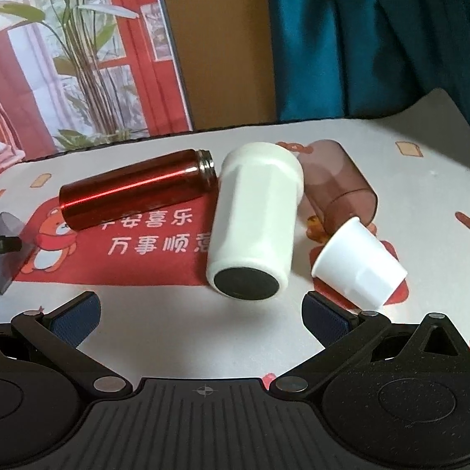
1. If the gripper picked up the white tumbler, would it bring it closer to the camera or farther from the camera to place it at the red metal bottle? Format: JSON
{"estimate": "farther"}
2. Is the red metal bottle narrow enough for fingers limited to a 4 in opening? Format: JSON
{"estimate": true}
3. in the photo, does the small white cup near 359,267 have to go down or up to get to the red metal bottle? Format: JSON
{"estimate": "up"}
